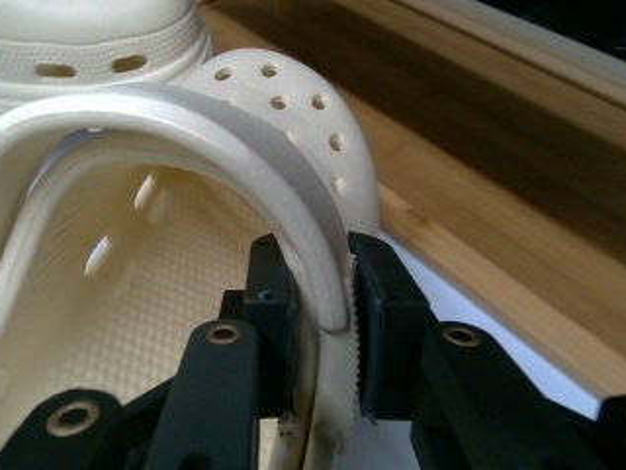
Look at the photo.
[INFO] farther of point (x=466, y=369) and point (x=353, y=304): point (x=353, y=304)
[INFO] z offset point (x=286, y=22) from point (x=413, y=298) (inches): 11
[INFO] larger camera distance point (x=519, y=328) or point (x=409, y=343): point (x=519, y=328)
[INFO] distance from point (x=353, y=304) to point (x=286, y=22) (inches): 13
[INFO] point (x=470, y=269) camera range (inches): 9
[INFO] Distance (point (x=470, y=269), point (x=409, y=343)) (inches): 6
